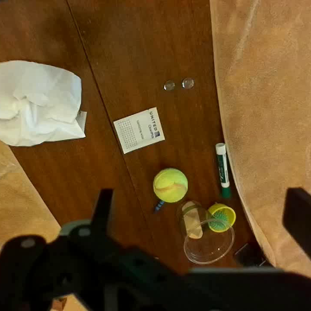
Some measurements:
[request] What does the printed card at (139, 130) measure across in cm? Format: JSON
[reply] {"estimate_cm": 8.1}
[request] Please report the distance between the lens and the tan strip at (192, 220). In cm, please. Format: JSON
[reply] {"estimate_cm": 60.4}
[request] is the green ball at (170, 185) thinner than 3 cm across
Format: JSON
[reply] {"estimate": false}
